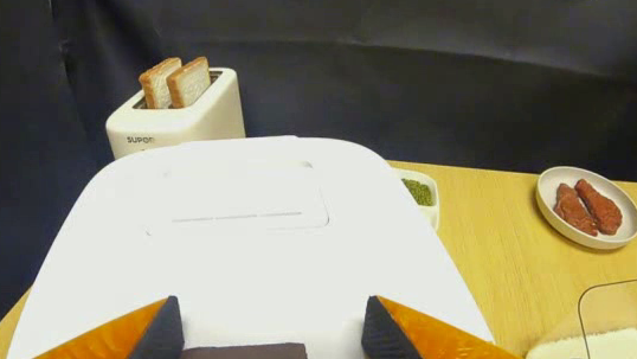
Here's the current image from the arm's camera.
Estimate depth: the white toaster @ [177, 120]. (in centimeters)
Around 38.1 cm

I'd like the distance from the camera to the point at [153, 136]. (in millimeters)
Around 370 mm

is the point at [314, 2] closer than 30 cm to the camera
No

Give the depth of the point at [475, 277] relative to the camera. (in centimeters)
Around 39.2 cm

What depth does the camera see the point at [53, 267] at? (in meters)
Around 0.174 m

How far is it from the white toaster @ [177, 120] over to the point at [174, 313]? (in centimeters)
Around 28.9 cm

